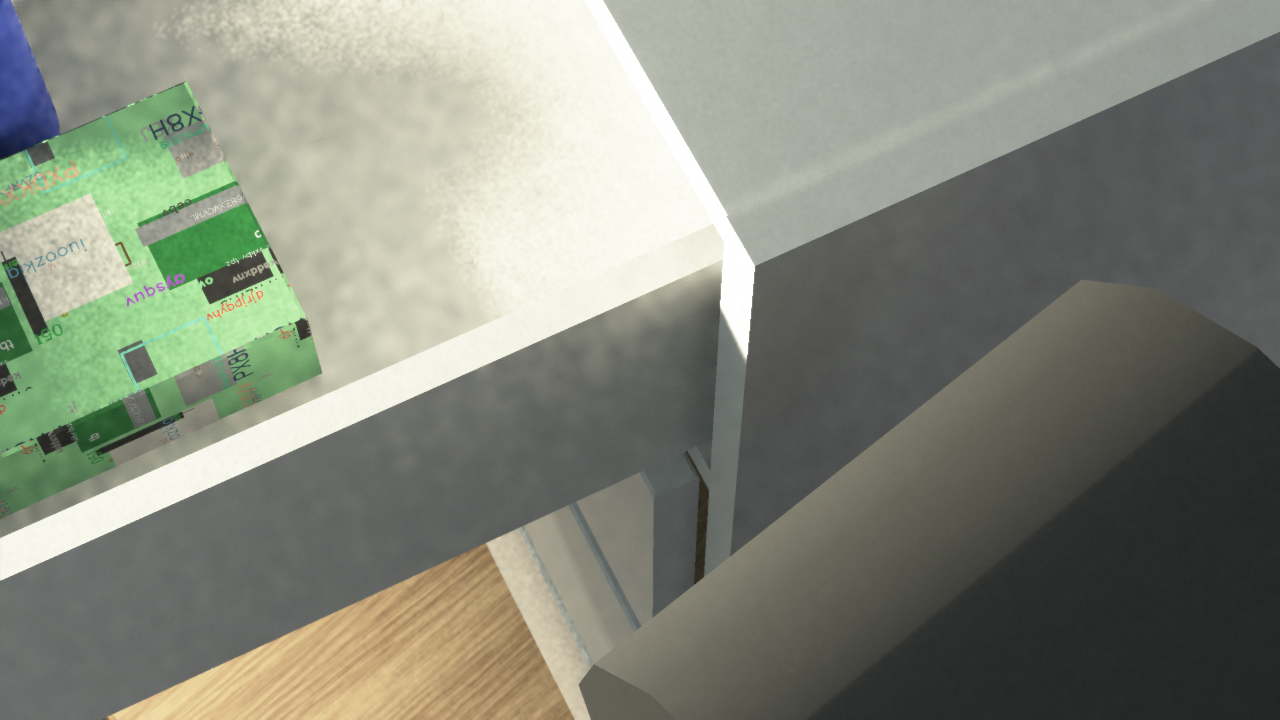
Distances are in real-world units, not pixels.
Can you measure the spot at (626,584) to the spot at (440,434)? No need to be exact. Write numbers in words. Answer: Eighteen centimetres
Which one's further back, the spot at (524,607) or the spot at (440,434)? Answer: The spot at (524,607)
I want the one farther from the camera, the spot at (446,261) or the spot at (1057,88). Answer: The spot at (446,261)
what's the real distance the spot at (1057,88) to the spot at (486,587)
No need to be exact. Write numbers in words. Answer: Fifty-three centimetres
please estimate depth for the spot at (486,587)
No need to be exact. Write numbers in words. Answer: Ninety-eight centimetres
What's the camera depth reading for the spot at (1072,22)? No need to be exact. Write numbers in words. Answer: Forty-nine centimetres
